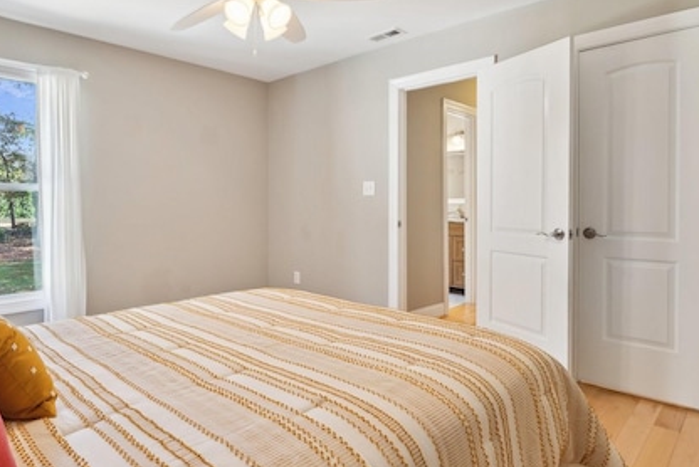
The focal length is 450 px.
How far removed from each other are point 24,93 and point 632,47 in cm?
395

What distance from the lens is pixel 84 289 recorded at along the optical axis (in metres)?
3.20

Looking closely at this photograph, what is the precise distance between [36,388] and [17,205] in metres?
2.68

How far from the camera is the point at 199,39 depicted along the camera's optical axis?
3.41 m

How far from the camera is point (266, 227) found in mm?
4741

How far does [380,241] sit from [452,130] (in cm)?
266

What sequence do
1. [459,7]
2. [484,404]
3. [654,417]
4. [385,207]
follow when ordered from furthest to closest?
[385,207], [459,7], [654,417], [484,404]

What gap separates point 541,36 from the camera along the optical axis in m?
3.02

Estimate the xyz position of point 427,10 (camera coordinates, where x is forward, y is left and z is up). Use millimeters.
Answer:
(3101, -520, 1529)

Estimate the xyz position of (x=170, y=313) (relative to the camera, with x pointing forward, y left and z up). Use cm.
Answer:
(199, 81, -35)

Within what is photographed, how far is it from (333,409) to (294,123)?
12.1 ft

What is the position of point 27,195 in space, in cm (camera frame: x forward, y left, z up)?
(309, 234, 28)

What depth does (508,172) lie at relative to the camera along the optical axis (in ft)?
10.1

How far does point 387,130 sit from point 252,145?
1.49 metres

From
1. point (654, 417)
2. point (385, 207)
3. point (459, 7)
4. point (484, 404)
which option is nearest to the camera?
point (484, 404)

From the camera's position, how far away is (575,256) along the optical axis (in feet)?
9.67

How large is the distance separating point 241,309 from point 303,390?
0.94 m

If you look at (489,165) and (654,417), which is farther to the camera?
(489,165)

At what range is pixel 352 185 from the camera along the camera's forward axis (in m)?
4.08

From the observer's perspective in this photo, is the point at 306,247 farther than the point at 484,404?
Yes

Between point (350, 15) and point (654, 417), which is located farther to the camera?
point (350, 15)

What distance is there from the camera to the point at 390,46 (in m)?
3.72

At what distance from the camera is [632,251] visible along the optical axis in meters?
2.79
